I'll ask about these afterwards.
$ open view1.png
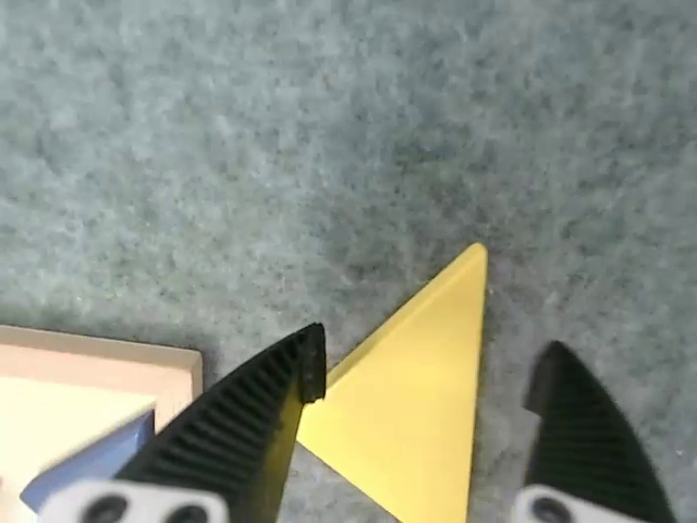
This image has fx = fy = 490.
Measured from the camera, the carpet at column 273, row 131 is 4.4 inches away.
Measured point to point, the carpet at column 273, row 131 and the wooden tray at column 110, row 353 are 2.7 inches apart.
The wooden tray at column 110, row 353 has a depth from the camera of 4.8 inches.
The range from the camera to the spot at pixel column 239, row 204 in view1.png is 4.6 inches.
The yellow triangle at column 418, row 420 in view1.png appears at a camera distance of 5.2 inches.
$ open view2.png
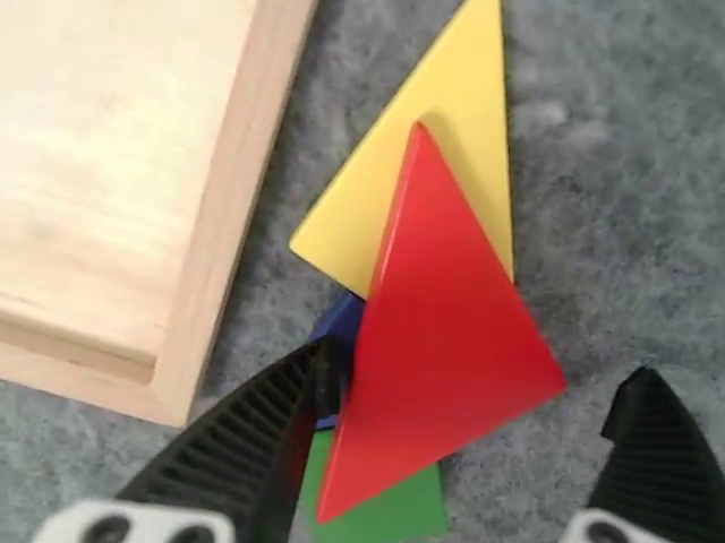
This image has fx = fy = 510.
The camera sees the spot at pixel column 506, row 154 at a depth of 4.4 inches.
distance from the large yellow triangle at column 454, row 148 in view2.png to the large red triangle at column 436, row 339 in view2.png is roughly 1.7 inches
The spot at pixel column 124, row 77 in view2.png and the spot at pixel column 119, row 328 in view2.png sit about 2.3 inches from each other.
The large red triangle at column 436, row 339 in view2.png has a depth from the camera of 4.7 inches.
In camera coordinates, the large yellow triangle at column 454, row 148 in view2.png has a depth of 4.4 inches.
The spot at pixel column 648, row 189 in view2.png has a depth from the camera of 4.9 inches.
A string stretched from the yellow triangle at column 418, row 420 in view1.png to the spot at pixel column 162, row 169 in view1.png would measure 3.6 inches.
